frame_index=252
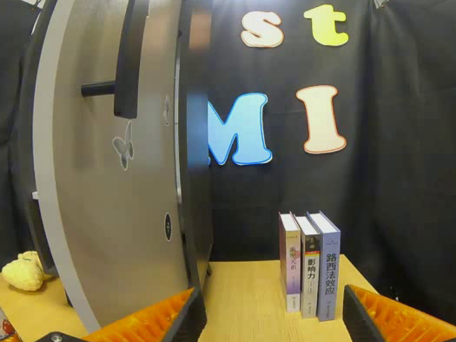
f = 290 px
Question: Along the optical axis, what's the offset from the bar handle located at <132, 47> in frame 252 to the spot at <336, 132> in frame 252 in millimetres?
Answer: about 827 mm

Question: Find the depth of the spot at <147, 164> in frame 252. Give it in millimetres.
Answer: about 311 mm

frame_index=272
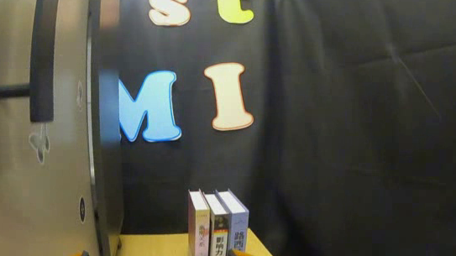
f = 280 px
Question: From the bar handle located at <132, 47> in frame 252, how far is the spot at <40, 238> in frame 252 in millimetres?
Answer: about 574 mm

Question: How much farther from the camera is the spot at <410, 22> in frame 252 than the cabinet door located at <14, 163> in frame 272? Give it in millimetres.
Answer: 611 mm

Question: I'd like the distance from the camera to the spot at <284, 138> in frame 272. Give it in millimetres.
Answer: about 1087 mm

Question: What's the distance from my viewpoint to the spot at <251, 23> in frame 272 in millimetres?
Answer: about 1133 mm

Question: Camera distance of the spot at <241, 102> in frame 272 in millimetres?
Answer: about 1064 mm

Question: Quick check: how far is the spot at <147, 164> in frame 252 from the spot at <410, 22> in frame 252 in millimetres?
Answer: about 1086 mm

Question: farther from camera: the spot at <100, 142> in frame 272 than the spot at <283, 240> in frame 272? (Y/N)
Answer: N

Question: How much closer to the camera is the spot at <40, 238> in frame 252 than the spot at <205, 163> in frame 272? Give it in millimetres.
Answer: 502 mm

